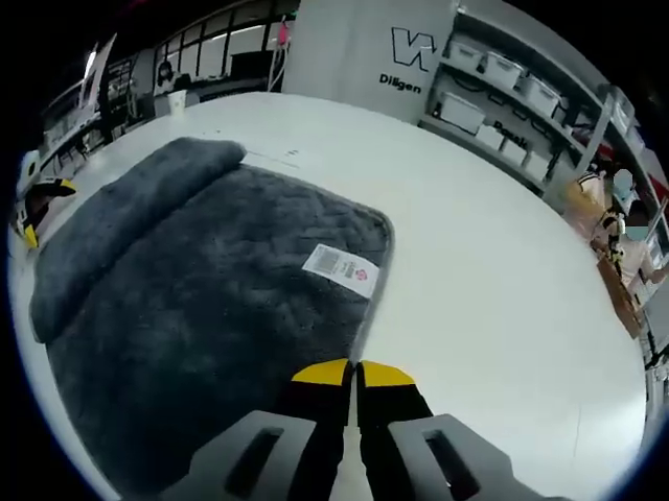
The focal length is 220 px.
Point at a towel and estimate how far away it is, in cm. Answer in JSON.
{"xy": [188, 303], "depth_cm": 11.8}
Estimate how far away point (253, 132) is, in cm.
34.3
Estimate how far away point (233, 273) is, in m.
0.141
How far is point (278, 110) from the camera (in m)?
0.493
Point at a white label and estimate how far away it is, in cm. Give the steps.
Location: (340, 269)
Edges: (311, 253), (375, 283)
Size in pixels = √((375 - 311)² + (283 - 253)²) = 71 px
Physical size ≈ 5.2 cm
Depth = focal length × physical size / size in pixels = 220 × 5.2 / 71 = 16.1 cm
